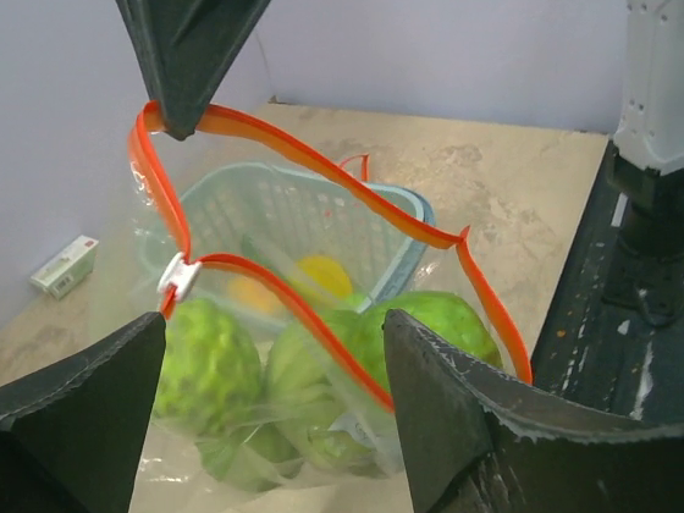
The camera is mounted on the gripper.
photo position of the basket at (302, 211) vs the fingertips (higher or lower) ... higher
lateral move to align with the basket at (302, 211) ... right by 14 millimeters
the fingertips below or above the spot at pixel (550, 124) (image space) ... below
